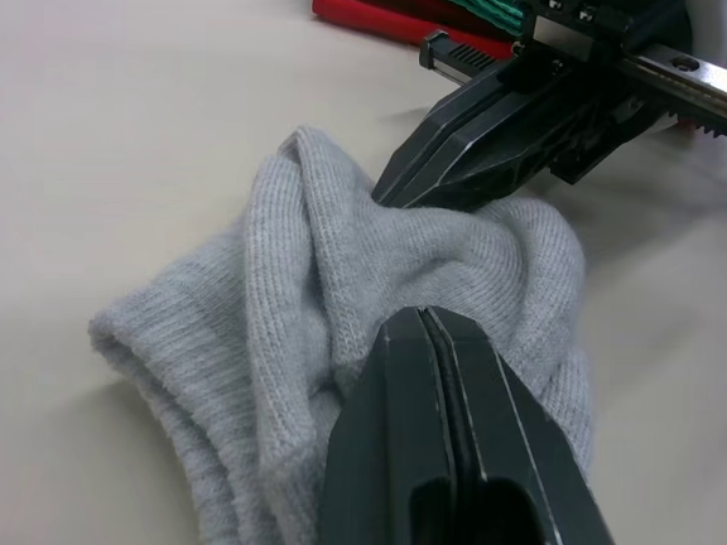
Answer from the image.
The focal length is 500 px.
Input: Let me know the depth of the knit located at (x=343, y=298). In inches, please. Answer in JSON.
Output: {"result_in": 3.9}
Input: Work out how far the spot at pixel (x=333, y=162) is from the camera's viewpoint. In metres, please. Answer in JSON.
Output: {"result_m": 0.120}
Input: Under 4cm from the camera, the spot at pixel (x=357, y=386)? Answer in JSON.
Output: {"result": false}
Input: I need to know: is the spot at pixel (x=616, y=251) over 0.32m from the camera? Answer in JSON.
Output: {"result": false}
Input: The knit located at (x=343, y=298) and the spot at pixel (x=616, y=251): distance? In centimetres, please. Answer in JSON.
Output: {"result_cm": 10.7}
